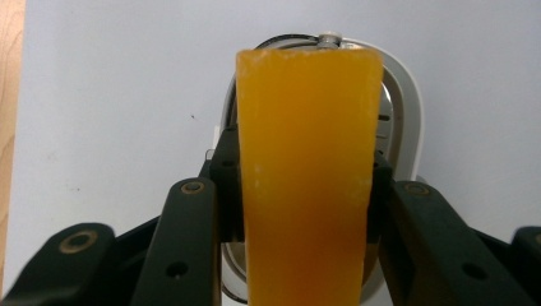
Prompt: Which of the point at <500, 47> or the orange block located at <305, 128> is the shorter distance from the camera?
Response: From the camera's viewpoint, the closer of the point at <500, 47> and the orange block located at <305, 128> is the orange block located at <305, 128>.

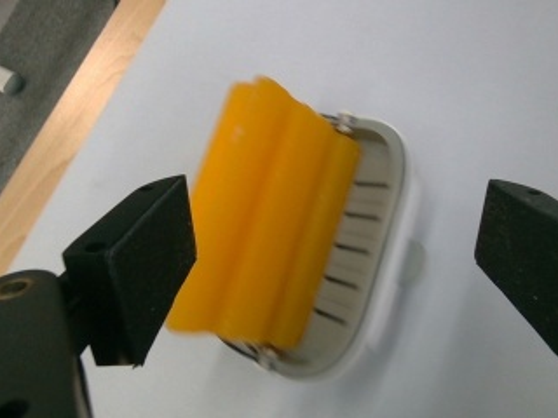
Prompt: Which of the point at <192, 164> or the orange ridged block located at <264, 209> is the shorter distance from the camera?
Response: From the camera's viewpoint, the closer of the point at <192, 164> and the orange ridged block located at <264, 209> is the orange ridged block located at <264, 209>.

